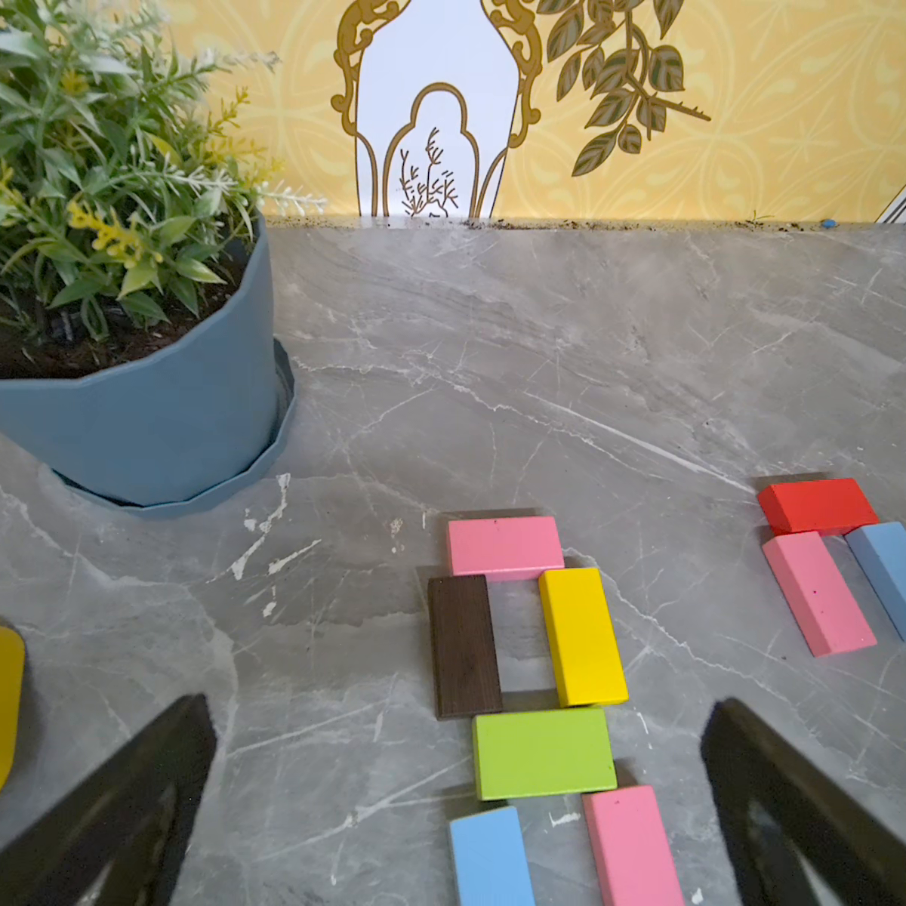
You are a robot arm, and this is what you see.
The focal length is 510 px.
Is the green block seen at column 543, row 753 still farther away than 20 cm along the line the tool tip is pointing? Nope.
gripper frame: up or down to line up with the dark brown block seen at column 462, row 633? down
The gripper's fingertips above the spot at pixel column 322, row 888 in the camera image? Yep.
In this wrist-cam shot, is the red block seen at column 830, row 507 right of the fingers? Yep.
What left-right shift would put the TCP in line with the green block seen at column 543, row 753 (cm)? right by 4
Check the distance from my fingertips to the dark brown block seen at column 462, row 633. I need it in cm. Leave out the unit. 15
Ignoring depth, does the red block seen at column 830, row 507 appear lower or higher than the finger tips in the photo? Higher.
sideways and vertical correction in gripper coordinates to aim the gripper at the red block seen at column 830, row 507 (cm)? right by 23, down by 9
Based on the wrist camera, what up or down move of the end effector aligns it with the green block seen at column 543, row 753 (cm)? down by 13
